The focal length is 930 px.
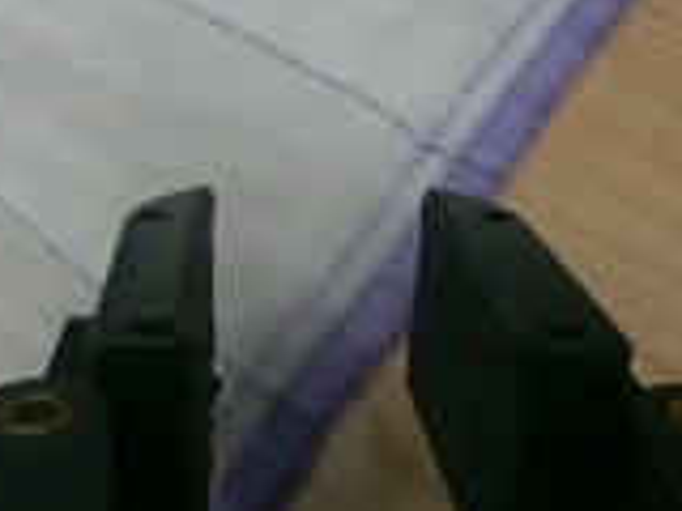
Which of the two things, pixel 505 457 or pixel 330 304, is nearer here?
pixel 505 457

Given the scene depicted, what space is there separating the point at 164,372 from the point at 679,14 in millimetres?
120

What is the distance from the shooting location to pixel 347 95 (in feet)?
0.47

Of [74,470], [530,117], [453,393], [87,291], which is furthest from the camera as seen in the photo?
[530,117]

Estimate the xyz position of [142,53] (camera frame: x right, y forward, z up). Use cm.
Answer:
(-3.2, 14.3, 3.2)

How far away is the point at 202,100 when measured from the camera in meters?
0.14

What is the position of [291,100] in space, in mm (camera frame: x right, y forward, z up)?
(-8, 141, 24)

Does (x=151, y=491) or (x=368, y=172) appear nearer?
(x=151, y=491)

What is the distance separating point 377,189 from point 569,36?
0.142 ft

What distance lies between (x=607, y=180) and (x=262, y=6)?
0.196ft

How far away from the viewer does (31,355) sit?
0.382 feet

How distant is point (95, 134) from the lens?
0.14m

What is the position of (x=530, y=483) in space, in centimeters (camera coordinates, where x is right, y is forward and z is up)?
(1.5, 7.7, -1.8)

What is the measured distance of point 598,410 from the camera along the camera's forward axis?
7.6cm

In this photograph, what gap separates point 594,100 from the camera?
147mm

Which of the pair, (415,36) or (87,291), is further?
(415,36)

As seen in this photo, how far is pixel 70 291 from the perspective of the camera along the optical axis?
0.12 metres

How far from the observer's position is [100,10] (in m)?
0.15

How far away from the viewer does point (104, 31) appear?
144 millimetres

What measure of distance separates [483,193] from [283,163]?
0.03 m

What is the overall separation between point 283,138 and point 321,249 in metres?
0.02

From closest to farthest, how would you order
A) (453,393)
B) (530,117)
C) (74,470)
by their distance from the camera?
1. (74,470)
2. (453,393)
3. (530,117)

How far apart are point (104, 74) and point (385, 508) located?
0.252 ft
